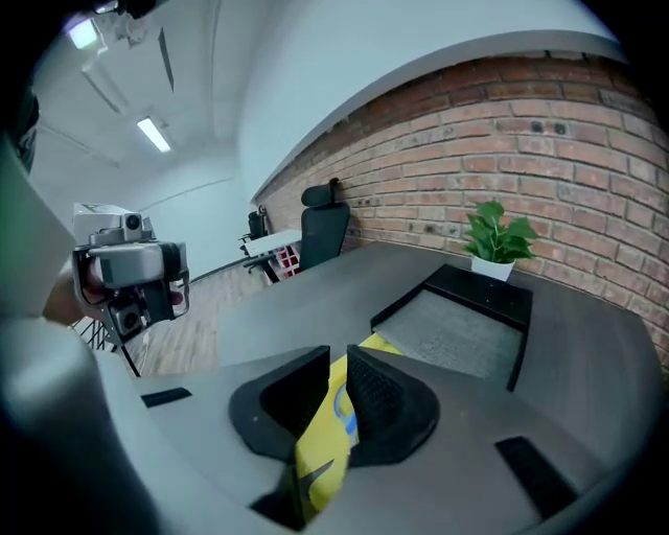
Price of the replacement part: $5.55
- Quick sanity check: the surface at (x=383, y=340) more than 100 mm out from the camera?
= Yes.
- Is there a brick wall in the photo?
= Yes, there is a brick wall.
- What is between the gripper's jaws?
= A yellow item with blue markings
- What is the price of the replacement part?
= $5.55
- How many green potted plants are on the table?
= There is one green potted plant on the table.
- whether the black tray located at (x=460, y=327) is farther from the viewer than the surface at (x=206, y=307)
= No.
